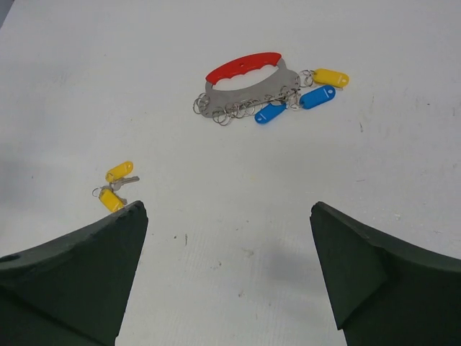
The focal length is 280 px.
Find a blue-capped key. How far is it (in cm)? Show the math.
Pixel: (324, 94)
Opposite edges: (300, 104), (334, 89)
Apparent size = √((334 - 300)² + (104 - 89)²) = 37 px
Real size ≈ 4.8 cm
Distance from the camera = focal length · real size / apparent size = 280 · 4.8 / 37 = 36.3 cm
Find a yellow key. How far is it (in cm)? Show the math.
Pixel: (338, 79)
Opposite edges: (313, 74), (347, 81)
Apparent size = √((347 - 313)² + (81 - 74)²) = 35 px
Real size ≈ 4.6 cm
Distance from the camera = focal length · real size / apparent size = 280 · 4.6 / 35 = 36.8 cm
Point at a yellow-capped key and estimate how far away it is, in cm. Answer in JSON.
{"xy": [108, 197], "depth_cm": 41.8}
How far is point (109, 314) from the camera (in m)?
0.104
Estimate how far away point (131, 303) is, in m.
0.366
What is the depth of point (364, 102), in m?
0.357
